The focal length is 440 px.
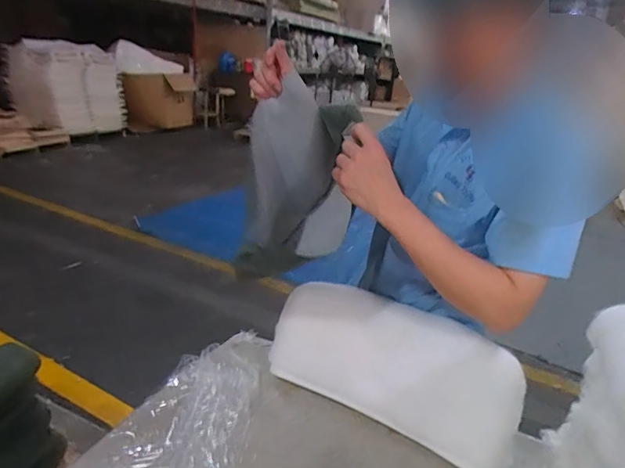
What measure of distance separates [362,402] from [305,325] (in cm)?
18.2

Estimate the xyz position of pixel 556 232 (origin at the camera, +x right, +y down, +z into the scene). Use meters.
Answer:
(0.375, -0.003, 0.683)

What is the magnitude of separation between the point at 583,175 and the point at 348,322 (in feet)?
1.543

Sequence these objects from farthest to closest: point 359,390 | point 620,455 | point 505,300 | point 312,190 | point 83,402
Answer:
1. point 83,402
2. point 312,190
3. point 359,390
4. point 505,300
5. point 620,455

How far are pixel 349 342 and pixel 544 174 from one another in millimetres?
453

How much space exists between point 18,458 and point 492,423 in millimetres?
1263

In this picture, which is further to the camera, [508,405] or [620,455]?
[508,405]

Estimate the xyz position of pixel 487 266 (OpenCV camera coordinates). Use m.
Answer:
(0.269, 0.050, 0.684)

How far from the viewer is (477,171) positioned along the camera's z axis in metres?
0.753

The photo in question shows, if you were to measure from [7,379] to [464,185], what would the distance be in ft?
4.499

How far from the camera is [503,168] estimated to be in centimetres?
72.5

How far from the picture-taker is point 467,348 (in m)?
0.779

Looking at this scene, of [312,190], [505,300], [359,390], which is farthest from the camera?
[312,190]

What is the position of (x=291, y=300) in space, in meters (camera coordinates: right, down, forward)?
(-0.043, 0.139, 0.924)

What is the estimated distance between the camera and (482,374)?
2.509 ft

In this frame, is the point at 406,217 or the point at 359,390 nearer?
the point at 406,217

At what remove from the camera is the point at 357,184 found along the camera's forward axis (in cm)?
66.7

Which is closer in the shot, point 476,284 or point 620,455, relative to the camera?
point 620,455

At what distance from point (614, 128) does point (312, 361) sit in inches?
25.51

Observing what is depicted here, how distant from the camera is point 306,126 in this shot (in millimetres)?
863

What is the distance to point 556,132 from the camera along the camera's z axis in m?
0.705

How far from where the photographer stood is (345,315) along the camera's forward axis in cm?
87.0

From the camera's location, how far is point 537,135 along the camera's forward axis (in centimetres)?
72.0
